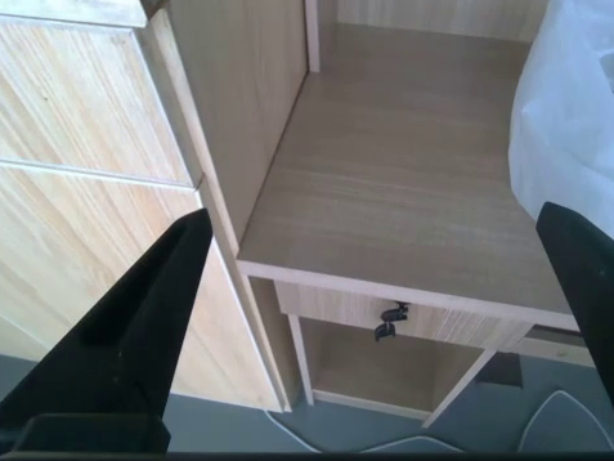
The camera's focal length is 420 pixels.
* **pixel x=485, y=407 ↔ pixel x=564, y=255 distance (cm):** 106.9
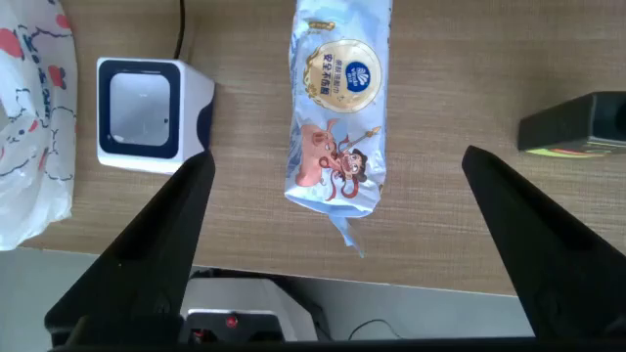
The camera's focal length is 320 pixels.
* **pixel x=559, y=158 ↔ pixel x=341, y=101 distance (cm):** 24.0
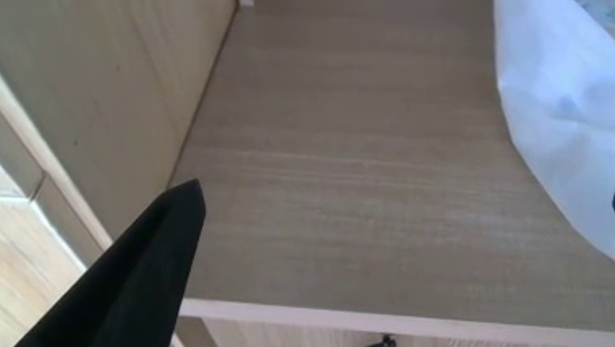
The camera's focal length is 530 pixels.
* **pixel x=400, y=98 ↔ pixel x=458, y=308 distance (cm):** 20.2
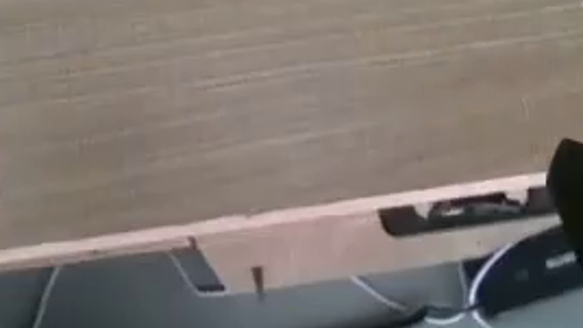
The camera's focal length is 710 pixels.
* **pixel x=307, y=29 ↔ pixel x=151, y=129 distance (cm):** 8.8
